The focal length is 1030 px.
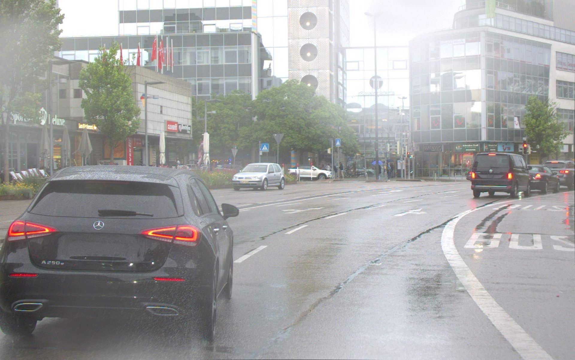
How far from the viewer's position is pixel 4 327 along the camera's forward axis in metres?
7.52

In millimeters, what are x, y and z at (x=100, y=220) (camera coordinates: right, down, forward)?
(-1360, 318, 7523)

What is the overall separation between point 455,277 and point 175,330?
23.9ft

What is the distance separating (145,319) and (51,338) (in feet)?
2.22

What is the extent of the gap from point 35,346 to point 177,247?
1239 mm

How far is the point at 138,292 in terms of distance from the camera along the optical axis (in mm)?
7496

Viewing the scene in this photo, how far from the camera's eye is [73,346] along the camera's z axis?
24.2ft

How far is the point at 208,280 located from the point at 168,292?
316mm

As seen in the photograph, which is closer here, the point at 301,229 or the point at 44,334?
the point at 44,334

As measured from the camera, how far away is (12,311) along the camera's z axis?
24.3 feet

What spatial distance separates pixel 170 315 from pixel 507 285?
6943mm

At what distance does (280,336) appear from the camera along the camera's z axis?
9.06 m

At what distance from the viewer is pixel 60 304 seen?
745 cm

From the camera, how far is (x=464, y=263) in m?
15.9

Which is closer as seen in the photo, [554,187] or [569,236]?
[569,236]

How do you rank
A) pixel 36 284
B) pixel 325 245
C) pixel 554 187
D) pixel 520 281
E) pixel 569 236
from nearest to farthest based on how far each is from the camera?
pixel 36 284, pixel 520 281, pixel 325 245, pixel 569 236, pixel 554 187

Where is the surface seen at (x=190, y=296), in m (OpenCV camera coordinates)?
(-0.70, 0.87, 7.46)

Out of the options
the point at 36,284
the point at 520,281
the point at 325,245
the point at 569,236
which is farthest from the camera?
the point at 569,236

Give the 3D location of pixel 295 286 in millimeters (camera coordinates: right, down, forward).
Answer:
(127, 1368, 12924)

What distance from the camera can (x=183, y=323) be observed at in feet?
24.6

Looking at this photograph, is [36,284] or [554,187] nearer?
[36,284]

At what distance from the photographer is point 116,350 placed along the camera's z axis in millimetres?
7849

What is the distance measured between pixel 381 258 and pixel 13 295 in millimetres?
9631
